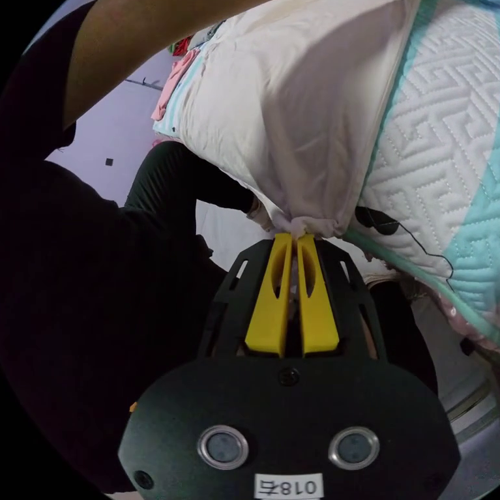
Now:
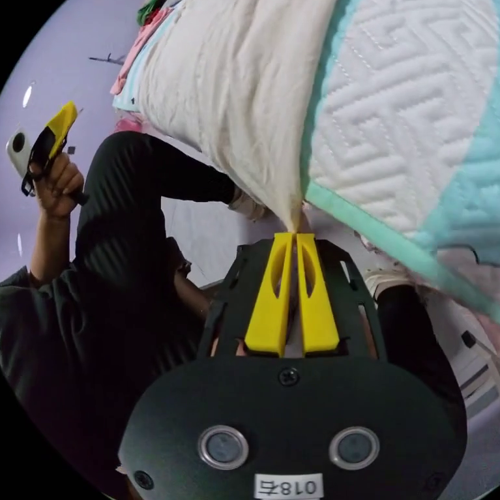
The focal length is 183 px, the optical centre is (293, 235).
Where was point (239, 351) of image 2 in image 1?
on the gripper
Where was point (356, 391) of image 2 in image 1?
on the gripper
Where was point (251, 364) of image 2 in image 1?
on the gripper
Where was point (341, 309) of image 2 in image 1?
on the gripper
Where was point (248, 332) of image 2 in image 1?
on the gripper
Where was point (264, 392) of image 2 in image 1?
on the gripper
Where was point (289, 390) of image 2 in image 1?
on the gripper
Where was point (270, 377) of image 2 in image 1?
on the gripper
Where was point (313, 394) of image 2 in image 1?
on the gripper
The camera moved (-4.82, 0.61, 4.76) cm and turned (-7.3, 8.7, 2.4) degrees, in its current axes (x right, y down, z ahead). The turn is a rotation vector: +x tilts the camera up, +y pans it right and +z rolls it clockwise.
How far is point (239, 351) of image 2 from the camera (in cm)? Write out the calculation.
Match in image 1: it moves with the camera, so can't triangulate
Depth by eye ~ 5.7 cm
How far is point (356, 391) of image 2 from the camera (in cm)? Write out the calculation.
Match in image 1: it moves with the camera, so can't triangulate
Depth by eye ~ 3.9 cm
